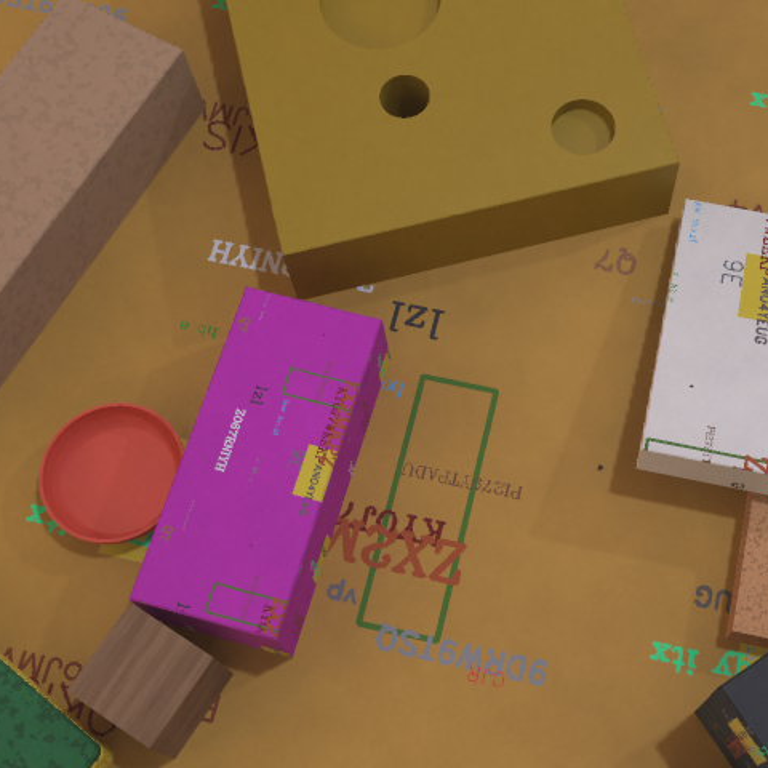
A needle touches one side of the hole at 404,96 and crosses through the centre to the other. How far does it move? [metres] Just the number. 0.02
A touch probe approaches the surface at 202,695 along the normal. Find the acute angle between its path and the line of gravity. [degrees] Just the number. 90
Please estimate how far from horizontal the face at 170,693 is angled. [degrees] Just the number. 0
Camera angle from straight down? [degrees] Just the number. 22
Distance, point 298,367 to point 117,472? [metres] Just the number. 0.09
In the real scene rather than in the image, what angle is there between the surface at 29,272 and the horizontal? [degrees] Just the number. 90
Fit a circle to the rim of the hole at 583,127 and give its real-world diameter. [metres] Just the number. 0.03
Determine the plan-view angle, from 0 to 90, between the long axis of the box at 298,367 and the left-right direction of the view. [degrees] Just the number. 73
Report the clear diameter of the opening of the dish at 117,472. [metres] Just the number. 0.06
